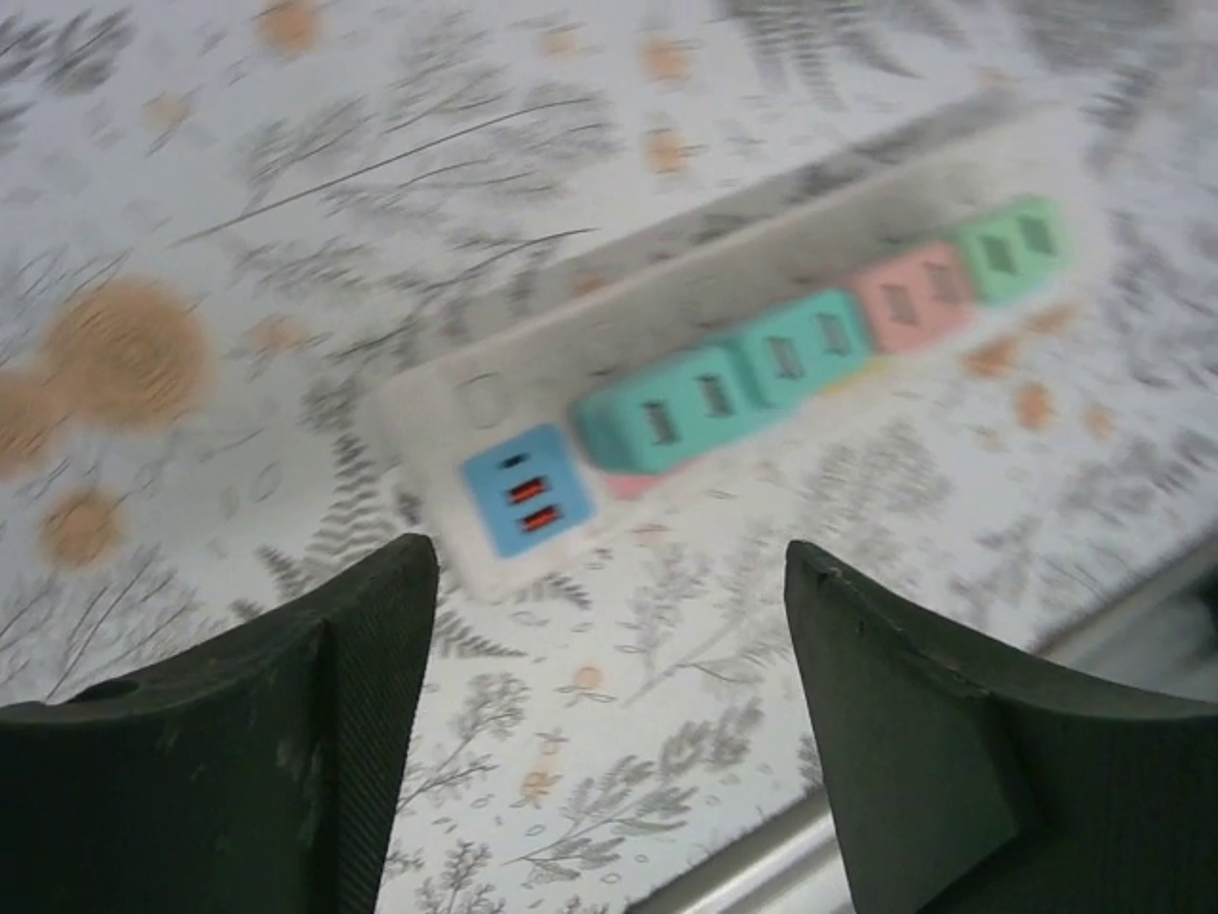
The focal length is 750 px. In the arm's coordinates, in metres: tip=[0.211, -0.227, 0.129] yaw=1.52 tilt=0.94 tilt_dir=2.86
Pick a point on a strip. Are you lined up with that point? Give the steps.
Strip: at (571, 343)
Where the gripper would land if lowered vertically: (523, 526)
Gap right in the picture ≈ 0.015 m
Gap up in the picture ≈ 0.060 m
Picture right, in the arm's axes = (cos(yaw), sin(yaw)) = (cos(1.52), sin(1.52)) = (0.051, 0.999)
Picture up, in the arm's axes = (-sin(yaw), cos(yaw)) = (-0.999, 0.051)
Move = gap right × picture right + gap up × picture up = 0.015 × (0.051, 0.999) + 0.060 × (-0.999, 0.051) = (-0.059, 0.018) m
New position = tip + move = (0.211, -0.227) + (-0.059, 0.018) = (0.152, -0.209) m
Length of the move = √((-0.059)² + 0.018²) = 0.062 m
Lined up (within 0.02 m)? 0.062 ≥ 0.02, so no
